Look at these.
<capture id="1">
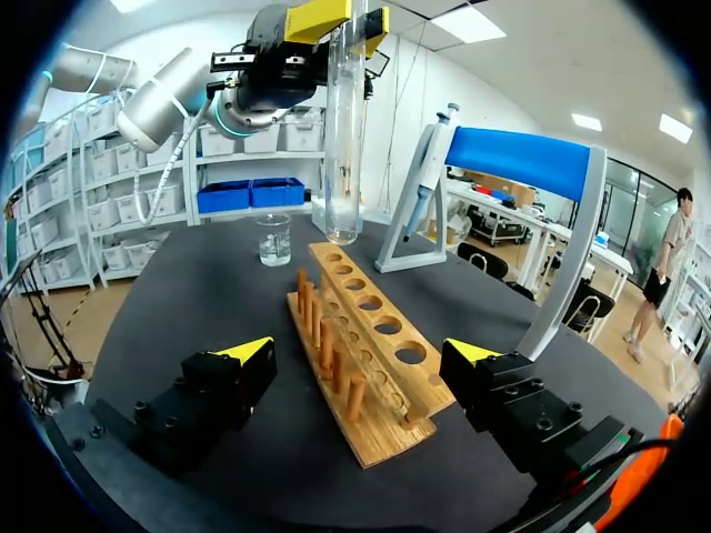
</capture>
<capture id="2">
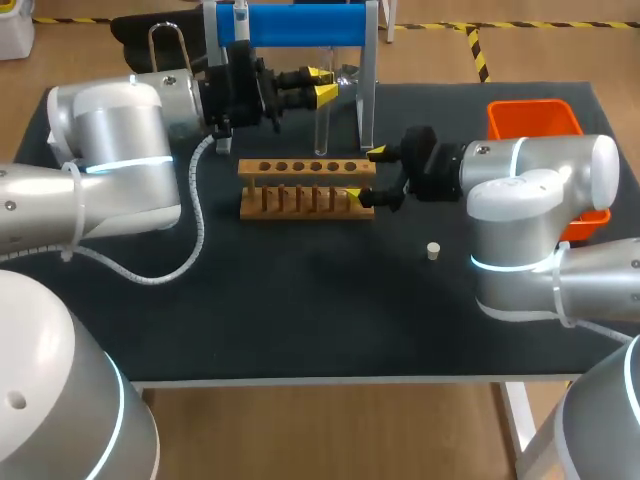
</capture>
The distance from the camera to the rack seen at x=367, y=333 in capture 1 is 163 millimetres.
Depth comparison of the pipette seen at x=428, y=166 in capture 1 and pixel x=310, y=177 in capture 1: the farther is pixel x=310, y=177 in capture 1.
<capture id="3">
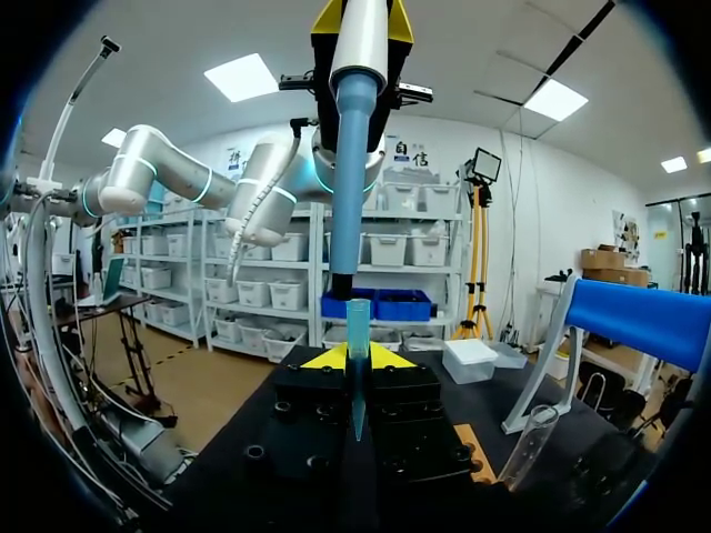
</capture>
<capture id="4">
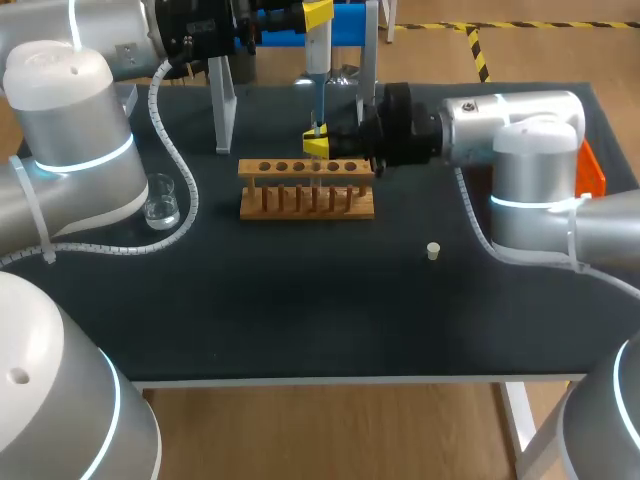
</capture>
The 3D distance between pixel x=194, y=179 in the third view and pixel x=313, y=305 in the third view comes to 1501 millimetres.
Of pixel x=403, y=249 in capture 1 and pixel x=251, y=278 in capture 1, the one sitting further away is pixel x=403, y=249 in capture 1.
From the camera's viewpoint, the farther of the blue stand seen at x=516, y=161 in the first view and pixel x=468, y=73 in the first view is pixel x=468, y=73 in the first view.
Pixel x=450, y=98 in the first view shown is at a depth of 2514 millimetres.
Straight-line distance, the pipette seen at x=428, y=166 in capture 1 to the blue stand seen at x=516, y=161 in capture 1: 127 millimetres.
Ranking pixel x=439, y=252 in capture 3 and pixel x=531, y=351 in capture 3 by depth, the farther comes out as pixel x=531, y=351 in capture 3.
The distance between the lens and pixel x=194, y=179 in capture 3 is 443 millimetres.
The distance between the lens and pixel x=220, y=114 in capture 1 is 207 millimetres.
